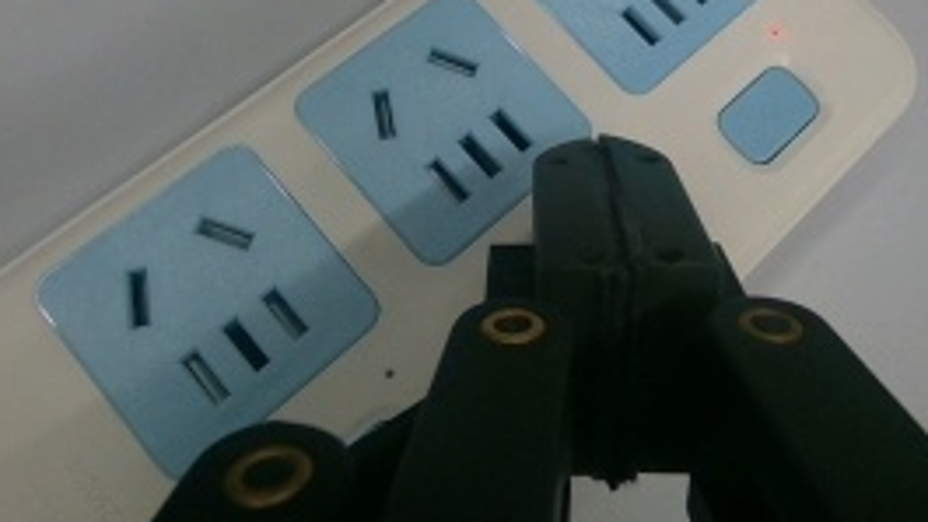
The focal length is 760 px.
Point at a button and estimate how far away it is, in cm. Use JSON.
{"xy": [768, 110], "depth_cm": 12.5}
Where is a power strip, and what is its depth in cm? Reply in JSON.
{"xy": [250, 292], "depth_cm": 10.4}
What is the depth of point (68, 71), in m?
0.141
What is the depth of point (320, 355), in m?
0.102
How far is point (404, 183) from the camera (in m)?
0.112
